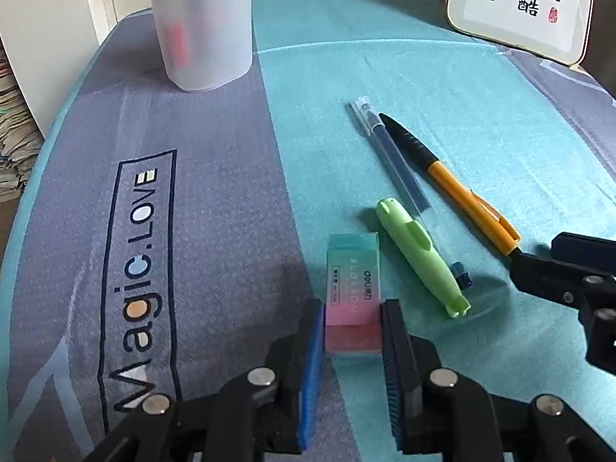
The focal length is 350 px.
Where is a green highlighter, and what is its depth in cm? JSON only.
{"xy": [407, 232], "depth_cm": 16.0}
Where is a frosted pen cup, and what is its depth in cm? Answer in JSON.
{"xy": [201, 8], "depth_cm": 17.7}
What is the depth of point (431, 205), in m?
0.186
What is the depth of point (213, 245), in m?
0.155
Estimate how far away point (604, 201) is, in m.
0.213
